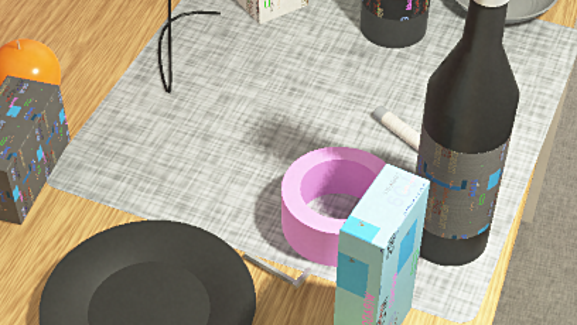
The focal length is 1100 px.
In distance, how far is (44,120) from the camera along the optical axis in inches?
41.70

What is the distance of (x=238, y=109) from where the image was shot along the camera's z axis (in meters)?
1.165

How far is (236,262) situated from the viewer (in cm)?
100.3

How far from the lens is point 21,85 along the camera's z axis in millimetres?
1077

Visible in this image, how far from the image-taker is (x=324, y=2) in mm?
1291

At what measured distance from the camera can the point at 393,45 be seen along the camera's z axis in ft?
4.040

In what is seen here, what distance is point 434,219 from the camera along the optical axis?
98.0 cm

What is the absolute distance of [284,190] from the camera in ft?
3.346

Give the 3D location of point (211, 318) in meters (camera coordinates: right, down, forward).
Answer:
(-0.069, 0.139, 0.970)

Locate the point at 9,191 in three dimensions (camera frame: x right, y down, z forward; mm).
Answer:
(-261, 27, 1018)
